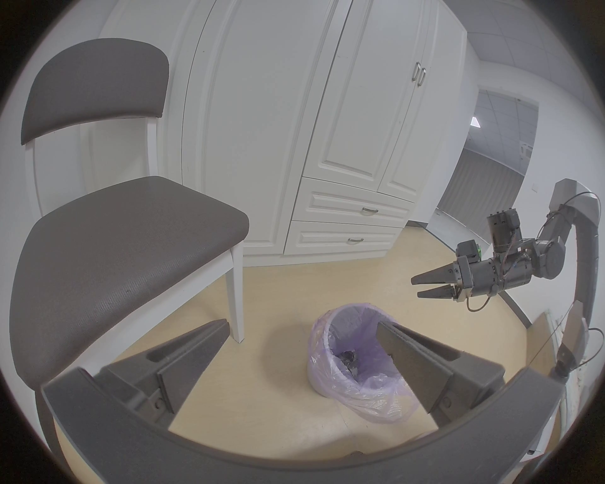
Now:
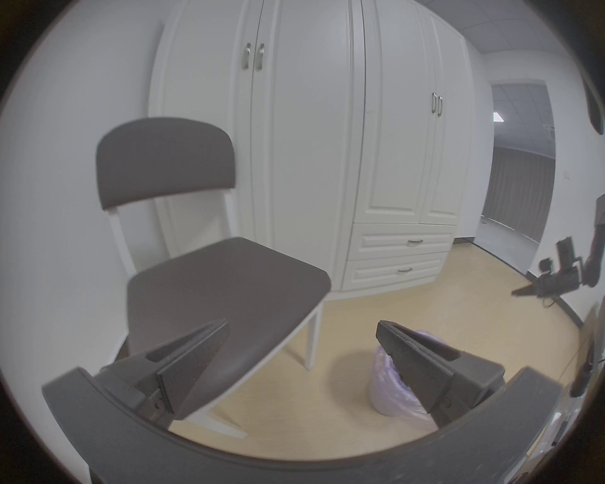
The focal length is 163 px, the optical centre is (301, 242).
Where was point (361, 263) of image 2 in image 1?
[308, 226]
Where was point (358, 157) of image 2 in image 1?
[317, 100]
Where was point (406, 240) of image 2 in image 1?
[360, 207]
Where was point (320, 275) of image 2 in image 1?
[238, 216]
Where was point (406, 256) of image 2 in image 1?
[358, 225]
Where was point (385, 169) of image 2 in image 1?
[348, 122]
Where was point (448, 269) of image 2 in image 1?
[399, 248]
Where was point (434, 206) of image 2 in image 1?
[395, 177]
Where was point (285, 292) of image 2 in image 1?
[176, 232]
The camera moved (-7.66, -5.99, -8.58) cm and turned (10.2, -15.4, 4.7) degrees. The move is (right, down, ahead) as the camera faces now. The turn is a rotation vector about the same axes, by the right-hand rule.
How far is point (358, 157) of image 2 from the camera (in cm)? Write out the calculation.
Same point in image 1: (317, 100)
Lens distortion: too large to triangulate
Estimated depth ≈ 55.2 cm
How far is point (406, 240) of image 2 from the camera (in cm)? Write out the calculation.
Same point in image 1: (360, 207)
Lens distortion: too large to triangulate
Estimated depth ≈ 75.3 cm
